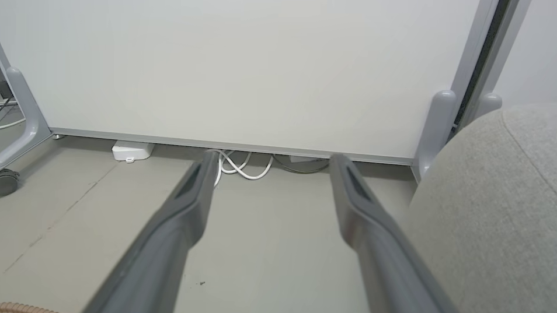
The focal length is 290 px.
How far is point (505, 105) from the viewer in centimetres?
52.4

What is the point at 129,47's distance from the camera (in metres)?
0.571

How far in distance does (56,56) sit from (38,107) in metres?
0.185

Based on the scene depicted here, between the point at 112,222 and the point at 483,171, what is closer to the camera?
the point at 483,171

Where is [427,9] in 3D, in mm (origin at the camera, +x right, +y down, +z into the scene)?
(240, -238, 452)

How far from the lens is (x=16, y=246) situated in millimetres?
542

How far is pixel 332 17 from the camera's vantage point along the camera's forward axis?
481mm

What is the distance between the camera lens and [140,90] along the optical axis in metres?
0.630

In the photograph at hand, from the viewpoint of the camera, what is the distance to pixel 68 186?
0.676 m

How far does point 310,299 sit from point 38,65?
2.517 feet

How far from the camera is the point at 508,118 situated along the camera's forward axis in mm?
266

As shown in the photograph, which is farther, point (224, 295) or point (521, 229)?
point (224, 295)

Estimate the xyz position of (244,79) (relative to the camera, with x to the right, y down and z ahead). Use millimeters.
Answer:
(-70, -156, 577)

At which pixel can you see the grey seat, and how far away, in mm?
[546, 219], 176 mm

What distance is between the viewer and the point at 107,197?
64.6 centimetres

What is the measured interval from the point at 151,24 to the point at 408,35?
0.471 metres

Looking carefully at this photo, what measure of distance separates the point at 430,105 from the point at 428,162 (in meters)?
0.128

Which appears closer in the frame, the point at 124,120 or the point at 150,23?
the point at 150,23
